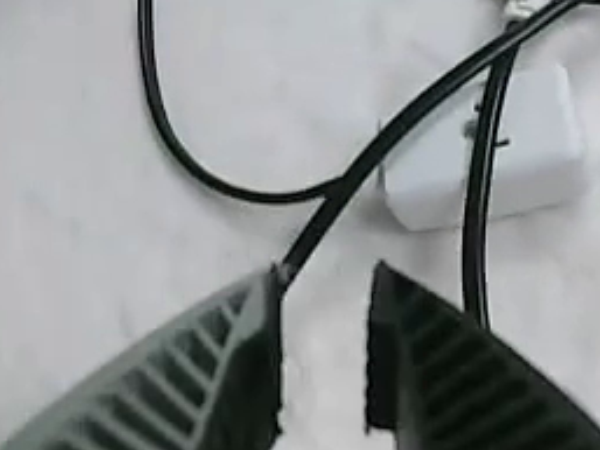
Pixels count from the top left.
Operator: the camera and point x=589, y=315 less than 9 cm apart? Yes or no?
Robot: No
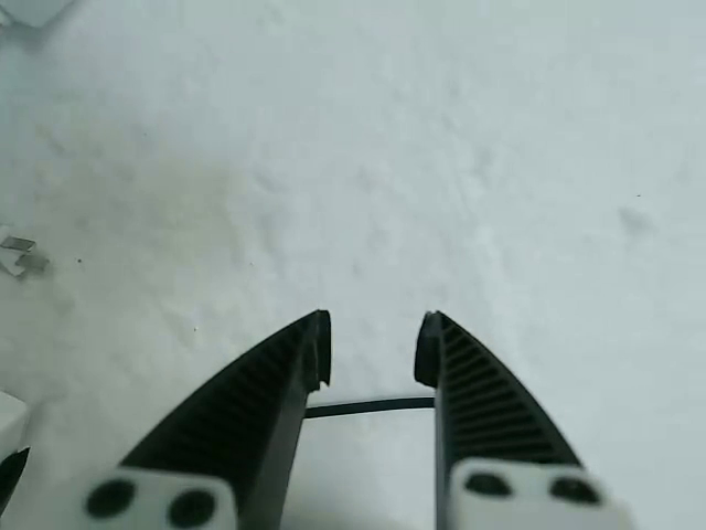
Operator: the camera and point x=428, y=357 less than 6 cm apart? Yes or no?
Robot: No
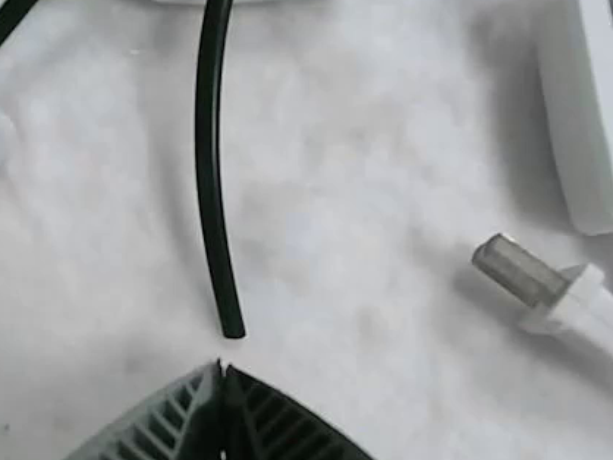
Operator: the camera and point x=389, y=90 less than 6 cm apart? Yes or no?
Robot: No
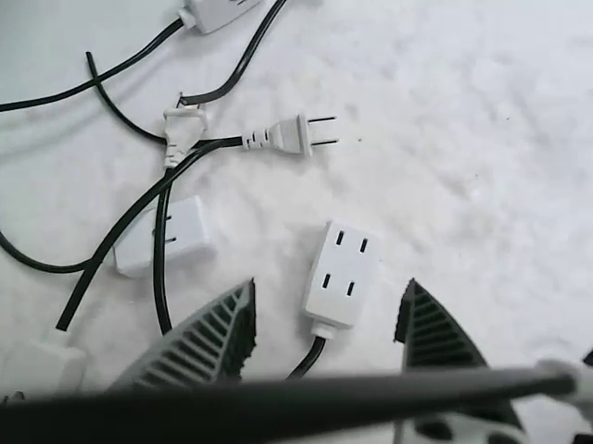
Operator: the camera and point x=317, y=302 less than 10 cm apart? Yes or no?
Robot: No
